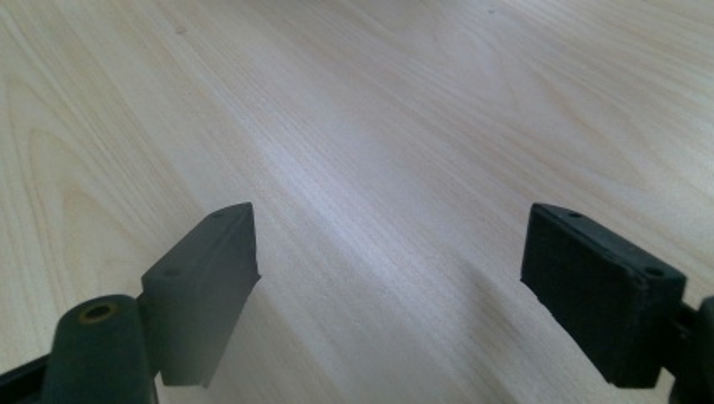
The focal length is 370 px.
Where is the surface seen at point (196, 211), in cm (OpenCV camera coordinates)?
(-6.1, 0.4, 13.8)

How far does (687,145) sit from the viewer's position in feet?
0.481

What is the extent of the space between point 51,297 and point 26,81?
0.383ft

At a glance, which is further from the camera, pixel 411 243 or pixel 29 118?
pixel 29 118

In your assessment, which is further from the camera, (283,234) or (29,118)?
(29,118)

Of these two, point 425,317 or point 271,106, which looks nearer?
point 425,317

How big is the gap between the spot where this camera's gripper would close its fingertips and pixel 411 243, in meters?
0.022

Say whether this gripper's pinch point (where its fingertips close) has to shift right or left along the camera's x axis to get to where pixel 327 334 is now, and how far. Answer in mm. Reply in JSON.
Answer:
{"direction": "left", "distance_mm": 18}

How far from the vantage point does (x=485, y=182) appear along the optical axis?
141mm

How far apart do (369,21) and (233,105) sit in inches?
3.29

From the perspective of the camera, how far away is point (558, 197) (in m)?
0.137

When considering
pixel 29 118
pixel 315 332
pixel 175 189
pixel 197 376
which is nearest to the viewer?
pixel 197 376

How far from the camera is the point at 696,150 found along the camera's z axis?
145mm

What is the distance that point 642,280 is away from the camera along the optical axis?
0.063 metres

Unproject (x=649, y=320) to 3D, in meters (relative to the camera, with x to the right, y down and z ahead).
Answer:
(0.051, 0.021, 0.063)

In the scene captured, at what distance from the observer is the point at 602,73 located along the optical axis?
16.7 centimetres

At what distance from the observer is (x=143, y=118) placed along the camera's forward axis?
16.1 centimetres

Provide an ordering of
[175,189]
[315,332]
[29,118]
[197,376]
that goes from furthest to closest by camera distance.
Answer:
1. [29,118]
2. [175,189]
3. [315,332]
4. [197,376]

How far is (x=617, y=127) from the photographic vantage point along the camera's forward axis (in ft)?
0.498

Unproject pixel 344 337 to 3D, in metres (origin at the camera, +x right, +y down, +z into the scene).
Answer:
(-0.004, 0.043, 0.115)

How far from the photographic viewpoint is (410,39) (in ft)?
0.593

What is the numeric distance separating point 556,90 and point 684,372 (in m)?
0.134

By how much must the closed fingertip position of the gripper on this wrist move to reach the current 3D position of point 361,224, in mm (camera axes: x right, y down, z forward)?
(-7, 2, 21)

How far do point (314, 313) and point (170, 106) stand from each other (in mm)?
115

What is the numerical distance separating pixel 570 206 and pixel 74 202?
189 mm

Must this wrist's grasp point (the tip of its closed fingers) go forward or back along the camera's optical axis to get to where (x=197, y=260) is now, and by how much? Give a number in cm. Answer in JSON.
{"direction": "back", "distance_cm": 4.4}

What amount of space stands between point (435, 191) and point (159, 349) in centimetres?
10.4
